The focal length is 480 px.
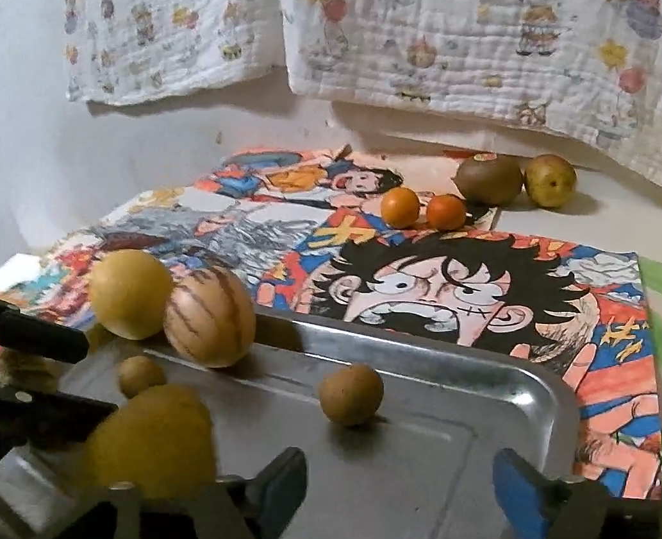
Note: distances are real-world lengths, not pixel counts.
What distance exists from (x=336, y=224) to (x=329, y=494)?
26.9cm

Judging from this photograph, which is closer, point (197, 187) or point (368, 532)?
point (368, 532)

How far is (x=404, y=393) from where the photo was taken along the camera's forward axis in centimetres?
22.8

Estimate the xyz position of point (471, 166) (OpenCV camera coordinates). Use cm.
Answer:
(12.8, -9.9, 42.9)

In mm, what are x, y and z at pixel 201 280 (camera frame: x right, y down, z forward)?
(-69, 4, 249)

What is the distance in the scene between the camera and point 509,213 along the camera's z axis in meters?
0.42

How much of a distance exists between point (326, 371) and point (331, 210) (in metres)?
0.23

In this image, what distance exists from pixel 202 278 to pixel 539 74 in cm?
37.1

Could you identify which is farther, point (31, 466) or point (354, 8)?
point (354, 8)

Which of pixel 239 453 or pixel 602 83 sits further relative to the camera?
pixel 602 83

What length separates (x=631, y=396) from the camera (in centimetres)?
18.8

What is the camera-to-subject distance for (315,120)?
1.941ft

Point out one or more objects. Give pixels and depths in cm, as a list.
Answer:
- striped melon (209, 317): 23.9 cm
- kiwi (488, 177): 41.9 cm
- long yellow fruit (152, 438): 15.2 cm
- yellow lemon (129, 301): 27.7 cm
- metal tray (458, 361): 22.8 cm
- yellow-brown fruit (550, 179): 40.4 cm

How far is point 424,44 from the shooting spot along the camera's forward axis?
454mm

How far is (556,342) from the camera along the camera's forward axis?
0.826 ft

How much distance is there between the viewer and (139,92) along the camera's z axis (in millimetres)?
694

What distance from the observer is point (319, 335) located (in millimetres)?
266

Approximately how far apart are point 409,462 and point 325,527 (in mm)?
47
